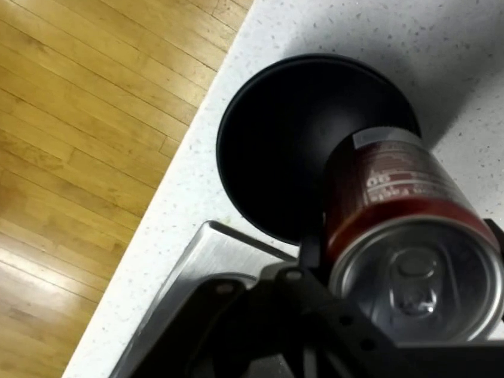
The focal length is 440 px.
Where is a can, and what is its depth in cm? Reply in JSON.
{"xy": [400, 173], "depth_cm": 15.2}
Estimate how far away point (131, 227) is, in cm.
133.0
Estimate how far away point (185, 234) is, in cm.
35.0
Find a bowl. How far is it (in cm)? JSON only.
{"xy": [290, 131], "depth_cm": 27.7}
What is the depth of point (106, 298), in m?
0.382
